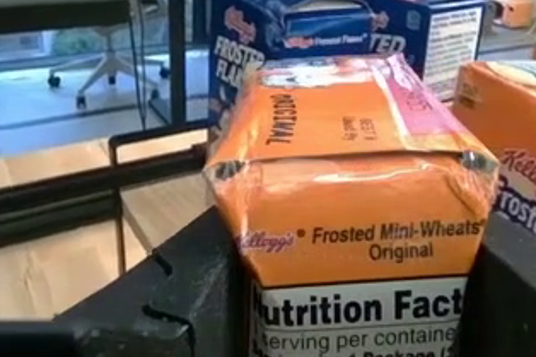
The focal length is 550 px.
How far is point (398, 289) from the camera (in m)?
0.077
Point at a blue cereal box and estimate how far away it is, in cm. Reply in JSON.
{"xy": [280, 17], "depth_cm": 19.9}
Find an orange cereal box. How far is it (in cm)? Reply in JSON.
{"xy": [349, 171], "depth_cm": 7.6}
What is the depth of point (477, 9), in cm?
25.1
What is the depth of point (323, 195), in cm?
7.5
